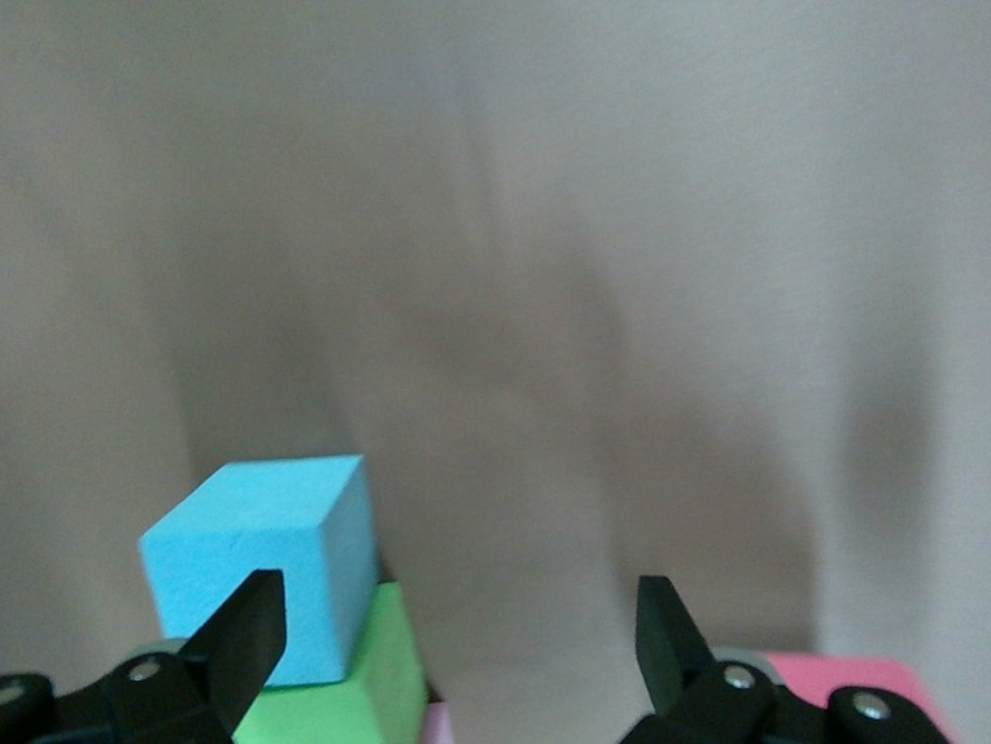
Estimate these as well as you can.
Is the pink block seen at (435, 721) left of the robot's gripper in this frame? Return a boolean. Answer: true
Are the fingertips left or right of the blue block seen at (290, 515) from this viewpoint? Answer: right
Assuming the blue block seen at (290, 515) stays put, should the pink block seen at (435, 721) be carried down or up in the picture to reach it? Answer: up
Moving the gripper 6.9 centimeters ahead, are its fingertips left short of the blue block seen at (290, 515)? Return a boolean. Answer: false
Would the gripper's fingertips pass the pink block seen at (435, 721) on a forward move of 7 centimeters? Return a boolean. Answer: false
